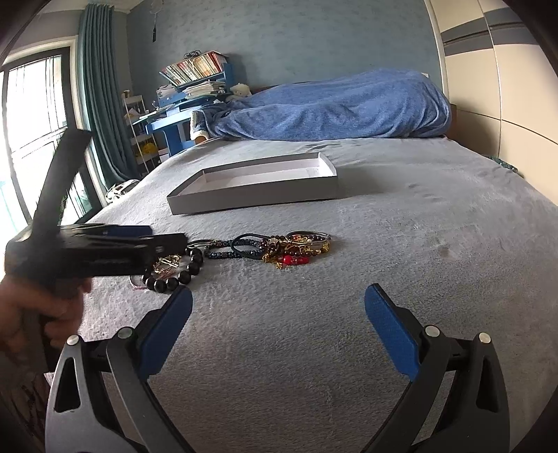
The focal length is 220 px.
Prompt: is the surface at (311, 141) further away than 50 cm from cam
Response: Yep.

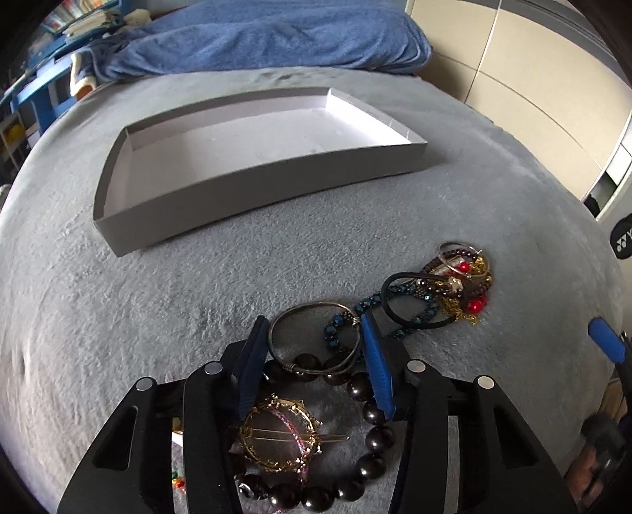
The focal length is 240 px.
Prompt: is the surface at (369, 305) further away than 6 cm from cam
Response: Yep.

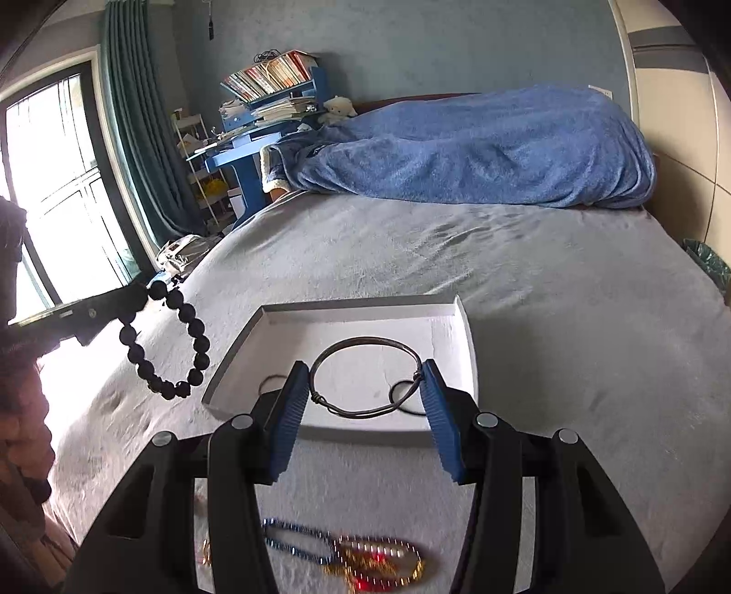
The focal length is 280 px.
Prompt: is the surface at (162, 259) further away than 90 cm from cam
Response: Yep.

